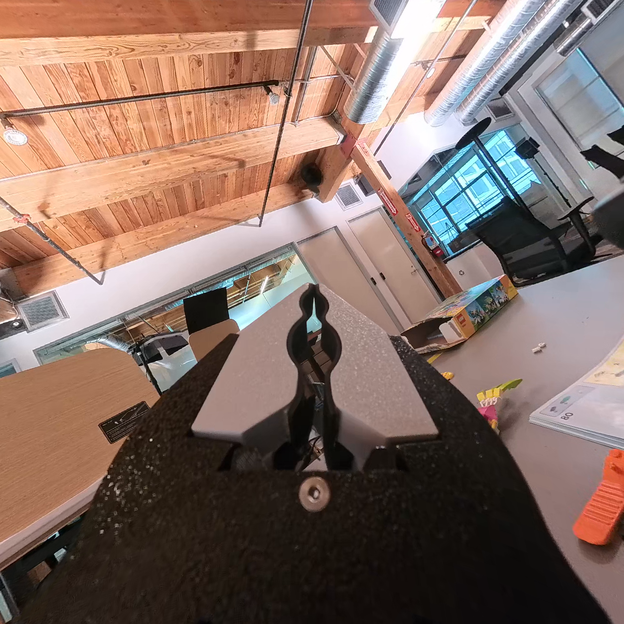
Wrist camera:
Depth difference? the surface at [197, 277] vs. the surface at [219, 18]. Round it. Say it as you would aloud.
Two hundred two centimetres.
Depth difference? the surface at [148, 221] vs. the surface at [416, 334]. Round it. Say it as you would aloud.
Two hundred ninety-nine centimetres.
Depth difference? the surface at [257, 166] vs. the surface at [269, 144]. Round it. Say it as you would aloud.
Sixty-one centimetres.
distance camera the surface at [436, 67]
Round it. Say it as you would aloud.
Four hundred eleven centimetres.
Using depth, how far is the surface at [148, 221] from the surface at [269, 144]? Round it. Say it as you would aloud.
Two hundred one centimetres.
